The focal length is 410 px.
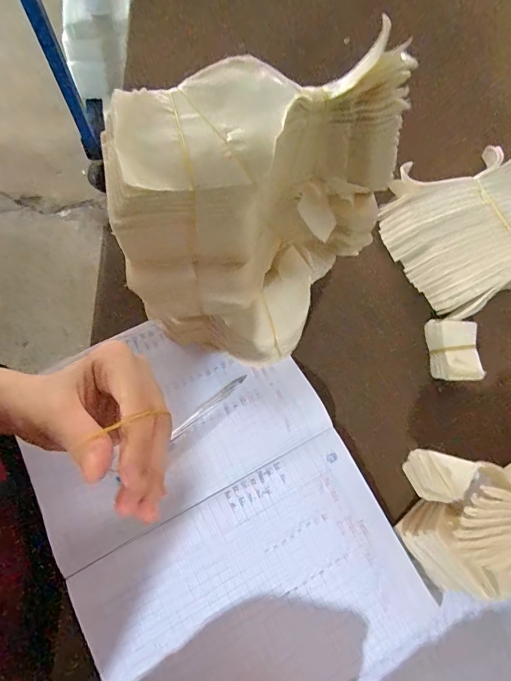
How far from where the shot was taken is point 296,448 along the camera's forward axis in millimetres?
369

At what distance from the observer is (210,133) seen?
23.8 cm

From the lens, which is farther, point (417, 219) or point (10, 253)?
point (10, 253)

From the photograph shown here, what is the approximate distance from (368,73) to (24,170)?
121.5 centimetres

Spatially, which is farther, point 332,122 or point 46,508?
point 46,508

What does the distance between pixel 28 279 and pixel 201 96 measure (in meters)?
1.117

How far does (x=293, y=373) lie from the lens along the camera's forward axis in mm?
391

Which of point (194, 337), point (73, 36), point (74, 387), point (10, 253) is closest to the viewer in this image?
point (74, 387)

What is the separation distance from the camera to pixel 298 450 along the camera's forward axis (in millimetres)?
368

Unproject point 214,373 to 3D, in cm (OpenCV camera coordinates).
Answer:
(-3.9, 3.2, 39.0)

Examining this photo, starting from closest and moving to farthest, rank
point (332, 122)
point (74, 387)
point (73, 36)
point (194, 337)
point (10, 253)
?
point (74, 387) → point (332, 122) → point (194, 337) → point (73, 36) → point (10, 253)

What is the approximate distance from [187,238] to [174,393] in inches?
6.70

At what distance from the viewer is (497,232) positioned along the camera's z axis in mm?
397

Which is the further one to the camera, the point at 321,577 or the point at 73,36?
the point at 73,36

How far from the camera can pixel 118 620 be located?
31.6cm

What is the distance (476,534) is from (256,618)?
179 millimetres

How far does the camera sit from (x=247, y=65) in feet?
0.848

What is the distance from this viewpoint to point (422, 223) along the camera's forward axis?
413 millimetres

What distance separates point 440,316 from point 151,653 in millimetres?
379

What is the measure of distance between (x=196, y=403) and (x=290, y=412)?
3.40 inches

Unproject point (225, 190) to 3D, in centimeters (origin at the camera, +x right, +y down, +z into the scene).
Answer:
(-1.7, -8.5, 23.4)

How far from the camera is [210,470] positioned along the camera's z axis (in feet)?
1.170

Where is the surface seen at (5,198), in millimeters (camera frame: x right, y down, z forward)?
(-713, -404, 1177)
